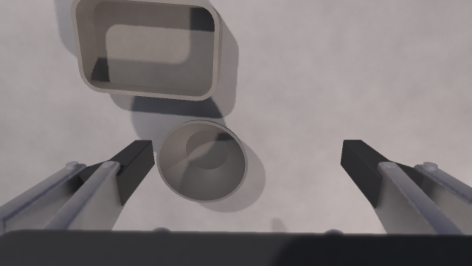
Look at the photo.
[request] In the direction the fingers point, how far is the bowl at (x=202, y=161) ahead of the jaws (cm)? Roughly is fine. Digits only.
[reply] 16
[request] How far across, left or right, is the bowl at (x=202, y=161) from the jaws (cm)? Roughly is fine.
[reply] left 5
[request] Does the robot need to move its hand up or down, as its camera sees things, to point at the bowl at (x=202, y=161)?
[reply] down
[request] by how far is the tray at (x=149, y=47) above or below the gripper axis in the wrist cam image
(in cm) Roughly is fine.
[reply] up 5
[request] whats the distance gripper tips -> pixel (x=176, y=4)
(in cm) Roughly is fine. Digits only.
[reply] 16
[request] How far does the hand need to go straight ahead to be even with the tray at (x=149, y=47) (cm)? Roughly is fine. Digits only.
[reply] 15
